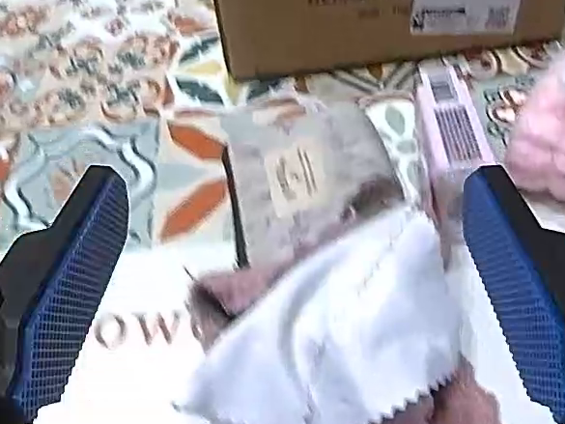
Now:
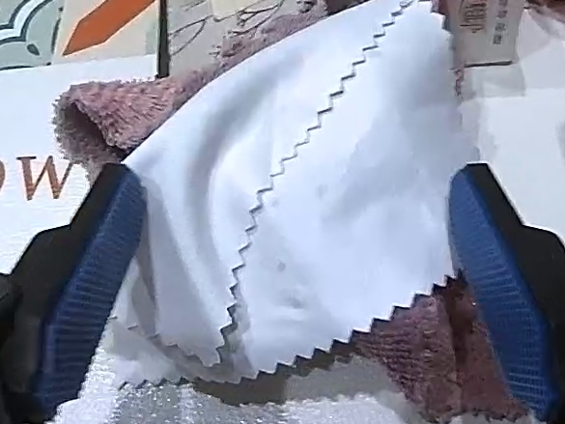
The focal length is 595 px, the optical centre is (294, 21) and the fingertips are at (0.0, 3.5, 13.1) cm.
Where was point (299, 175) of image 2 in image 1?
[347, 327]
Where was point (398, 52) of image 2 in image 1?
[407, 249]
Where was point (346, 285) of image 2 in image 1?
[376, 390]
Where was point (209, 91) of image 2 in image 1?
[288, 276]
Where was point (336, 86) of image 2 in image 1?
[368, 272]
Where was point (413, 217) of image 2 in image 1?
[417, 348]
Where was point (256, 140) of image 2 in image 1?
[319, 306]
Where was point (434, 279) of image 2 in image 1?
[431, 384]
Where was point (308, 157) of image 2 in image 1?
[352, 316]
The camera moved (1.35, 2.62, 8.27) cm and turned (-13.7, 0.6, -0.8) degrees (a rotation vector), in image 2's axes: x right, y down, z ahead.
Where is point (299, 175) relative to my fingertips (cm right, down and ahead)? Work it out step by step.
Match in image 1: (347, 327)
Lens distortion: too large to triangulate
Depth by eye ≈ 12.0 cm
Right of the camera = (x - centre x) · depth / focal length = (299 - 294) · 12.0 / 595 = 0.1 cm
Down from the camera = (y - centre y) · depth / focal length = (175 - 21) · 12.0 / 595 = 3.1 cm
Offset = (right, down, depth) - fingertips = (0.1, 3.1, 12.0) - (0.0, 3.5, 13.1) = (0.1, -0.4, -1.1) cm
Between the fingers? yes
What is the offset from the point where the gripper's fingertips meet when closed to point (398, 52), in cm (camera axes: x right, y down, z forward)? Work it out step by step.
Match in image 1: (407, 249)
Lens distortion: too large to triangulate
Depth by eye ≈ 13.7 cm
Right of the camera = (x - centre x) · depth / focal length = (398 - 294) · 13.7 / 595 = 2.4 cm
Down from the camera = (y - centre y) · depth / focal length = (52 - 21) · 13.7 / 595 = 0.7 cm
Offset = (right, down, depth) - fingertips = (2.4, 0.7, 13.7) - (0.0, 3.5, 13.1) = (2.4, -2.8, 0.6) cm
Between the fingers? no
